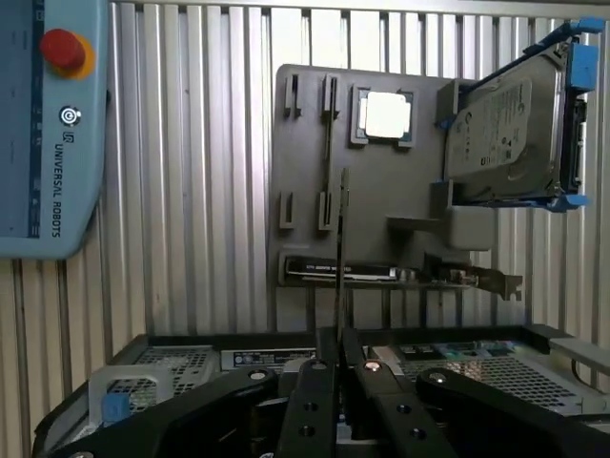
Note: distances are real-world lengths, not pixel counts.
Query: How distant is the spot at (546, 355) from the spot at (235, 199)?
Result: 329 millimeters
Query: Distance of the spot at (101, 190) from camera < 300 millimeters?
Result: no
Query: At what distance from the camera does the spot at (606, 113) appear?
Result: 408 millimeters
Query: Tell me the distance from the viewpoint to the spot at (546, 355).
Result: 346 millimeters
Query: I need the actual distance from the spot at (248, 159) to the spot at (73, 294), not the on-screen one.
Result: 212 millimeters
Query: Looking at this photo, what's the depth of the spot at (248, 159)?
Result: 371 millimeters
Query: What's the camera depth reading for the spot at (235, 199)?
Result: 371 millimeters
